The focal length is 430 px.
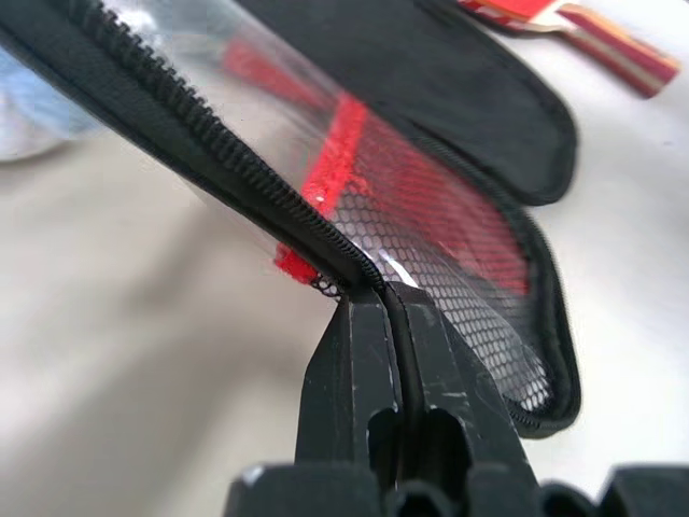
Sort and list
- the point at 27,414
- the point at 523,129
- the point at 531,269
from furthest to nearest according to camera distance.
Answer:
the point at 523,129 → the point at 531,269 → the point at 27,414

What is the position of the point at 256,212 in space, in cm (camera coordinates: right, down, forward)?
(-1.5, -0.8, 7.3)

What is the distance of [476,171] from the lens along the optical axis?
218 mm

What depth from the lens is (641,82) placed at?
318mm

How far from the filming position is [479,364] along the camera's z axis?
0.227 ft

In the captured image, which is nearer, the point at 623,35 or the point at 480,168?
the point at 480,168

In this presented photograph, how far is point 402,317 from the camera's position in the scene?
73 millimetres

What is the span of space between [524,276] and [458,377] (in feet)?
0.421

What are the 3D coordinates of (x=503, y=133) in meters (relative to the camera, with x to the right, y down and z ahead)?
(0.093, -0.075, 0.249)

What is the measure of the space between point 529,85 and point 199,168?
10.96 inches

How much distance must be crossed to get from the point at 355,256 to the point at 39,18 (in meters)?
0.063

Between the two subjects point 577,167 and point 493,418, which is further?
point 577,167

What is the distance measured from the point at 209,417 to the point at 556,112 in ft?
0.879

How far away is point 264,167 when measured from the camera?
0.236 ft

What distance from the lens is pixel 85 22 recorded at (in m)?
0.060

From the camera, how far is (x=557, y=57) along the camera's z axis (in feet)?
1.083

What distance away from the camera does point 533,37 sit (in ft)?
1.103

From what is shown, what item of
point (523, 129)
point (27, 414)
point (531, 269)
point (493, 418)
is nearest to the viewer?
point (493, 418)

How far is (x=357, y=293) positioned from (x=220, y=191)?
0.104ft

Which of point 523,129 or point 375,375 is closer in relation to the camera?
point 375,375

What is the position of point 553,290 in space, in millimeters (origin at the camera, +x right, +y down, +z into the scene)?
(91, 13, 184)

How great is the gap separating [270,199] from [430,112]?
192 mm

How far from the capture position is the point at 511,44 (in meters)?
0.325
